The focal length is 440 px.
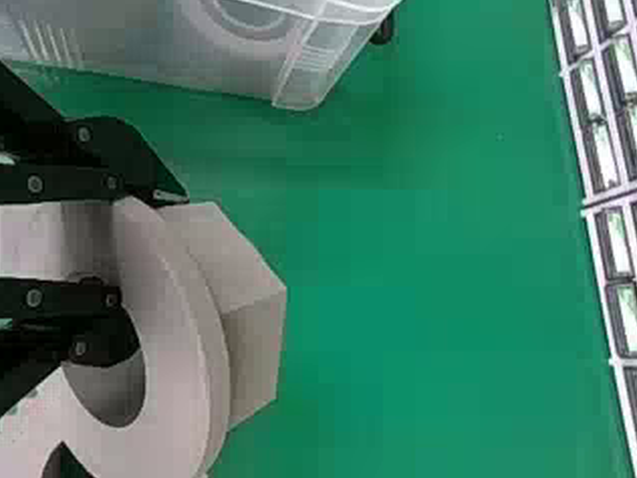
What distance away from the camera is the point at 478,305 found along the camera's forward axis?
1.278ft

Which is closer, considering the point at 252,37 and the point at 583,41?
the point at 252,37

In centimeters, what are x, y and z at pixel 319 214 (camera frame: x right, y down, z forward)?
(0.2, -2.0, 35.8)

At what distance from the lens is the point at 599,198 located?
444 mm

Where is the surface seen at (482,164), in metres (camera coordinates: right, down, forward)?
(0.168, -0.076, 0.429)

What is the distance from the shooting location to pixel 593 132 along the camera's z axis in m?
0.450

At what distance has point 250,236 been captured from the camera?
1.102 ft

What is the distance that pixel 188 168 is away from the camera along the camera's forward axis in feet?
1.083

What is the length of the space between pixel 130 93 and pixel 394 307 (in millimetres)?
259

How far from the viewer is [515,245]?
0.419 m

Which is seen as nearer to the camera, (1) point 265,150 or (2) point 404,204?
(1) point 265,150

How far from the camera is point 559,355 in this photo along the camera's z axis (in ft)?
1.336

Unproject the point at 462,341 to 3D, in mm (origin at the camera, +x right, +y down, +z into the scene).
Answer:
(128, 91, 375)

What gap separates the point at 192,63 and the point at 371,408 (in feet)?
0.931

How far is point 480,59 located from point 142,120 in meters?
0.351

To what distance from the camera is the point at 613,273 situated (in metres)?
0.420

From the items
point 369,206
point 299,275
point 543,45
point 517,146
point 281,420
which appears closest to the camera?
point 281,420

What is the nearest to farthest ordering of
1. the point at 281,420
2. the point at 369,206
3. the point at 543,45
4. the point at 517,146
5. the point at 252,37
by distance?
the point at 252,37 → the point at 281,420 → the point at 369,206 → the point at 517,146 → the point at 543,45

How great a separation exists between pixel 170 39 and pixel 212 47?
2.5 centimetres

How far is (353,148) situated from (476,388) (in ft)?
0.779

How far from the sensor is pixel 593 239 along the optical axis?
0.443 metres

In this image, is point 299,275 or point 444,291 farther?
point 444,291

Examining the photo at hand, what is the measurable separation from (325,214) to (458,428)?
0.694 ft
